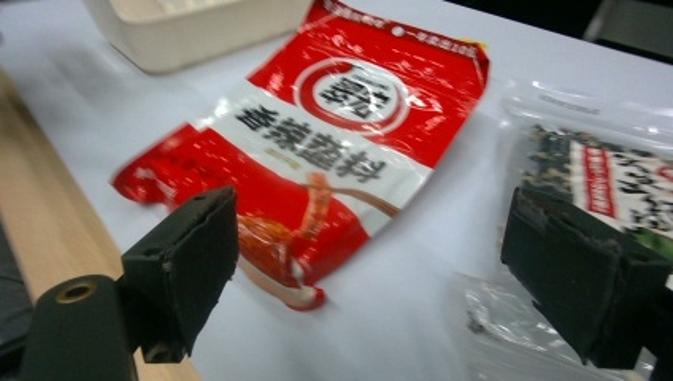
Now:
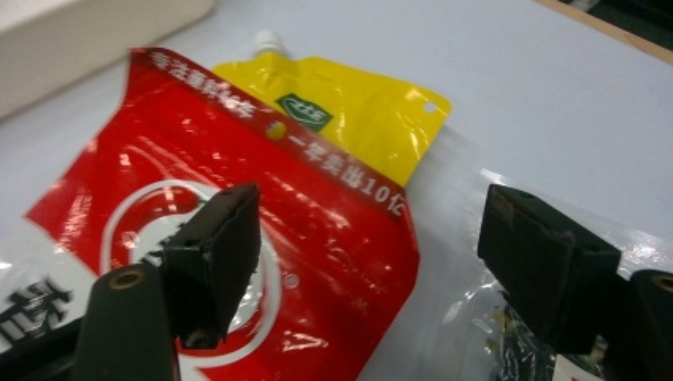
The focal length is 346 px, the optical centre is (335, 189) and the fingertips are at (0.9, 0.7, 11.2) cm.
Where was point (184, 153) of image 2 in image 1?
[342, 47]
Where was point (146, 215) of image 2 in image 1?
[321, 75]
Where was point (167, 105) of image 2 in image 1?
[330, 26]
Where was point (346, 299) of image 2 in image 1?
[448, 98]
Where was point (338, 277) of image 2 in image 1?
[441, 89]
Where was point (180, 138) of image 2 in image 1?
[338, 41]
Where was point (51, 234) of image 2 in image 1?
[261, 87]
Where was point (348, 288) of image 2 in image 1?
[447, 93]
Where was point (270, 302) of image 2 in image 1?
[404, 102]
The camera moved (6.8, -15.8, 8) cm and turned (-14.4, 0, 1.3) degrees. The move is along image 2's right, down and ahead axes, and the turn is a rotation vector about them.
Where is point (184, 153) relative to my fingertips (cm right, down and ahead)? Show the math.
Match in image 1: (342, 47)
Lens distortion: small
Corrected for the turn = (342, 47) rotated by (14.4, 0, -1.3) degrees = (338, -69)
Parallax in y = -69 - 153 = -222 px
Pixels from centre = -69 - 189 = -258 px
Depth = (focal length · move down - pixels from centre · move ahead) / parallax = (346 · (-15.8) - (-258) · 8) / (-222) = (-5466.8 - (-2064)) / (-222) = -3402.8 / (-222) = 15.3 cm
Right of the camera = (x - centre x) · depth / focal length = (184 - 335) · 15.3 / 346 = -6.7 cm
Down from the camera = (y - centre y) · depth / focal length = (153 - 189) · 15.3 / 346 = -1.6 cm
Offset = (right, down, depth) - fingertips = (-6.7, -1.6, 15.3) - (0.9, 0.7, 11.2) = (-7.6, -2.3, 4.1) cm
Between the fingers? no
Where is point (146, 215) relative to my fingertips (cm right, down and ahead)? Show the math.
Match in image 1: (321, 75)
Lens distortion: small
Corrected for the turn = (321, 75) rotated by (14.4, 0, -1.3) degrees = (315, -32)
Parallax in y = -32 - 215 = -247 px
Pixels from centre = -32 - 189 = -221 px
Depth = (focal length · move down - pixels from centre · move ahead) / parallax = (346 · (-15.8) - (-221) · 8) / (-247) = (-5466.8 - (-1768)) / (-247) = -3698.8 / (-247) = 15.0 cm
Right of the camera = (x - centre x) · depth / focal length = (146 - 335) · 15.0 / 346 = -8.2 cm
Down from the camera = (y - centre y) · depth / focal length = (215 - 189) · 15.0 / 346 = 1.1 cm
Offset = (right, down, depth) - fingertips = (-8.2, 1.1, 15.0) - (0.9, 0.7, 11.2) = (-9.1, 0.4, 3.8) cm
Between the fingers? no
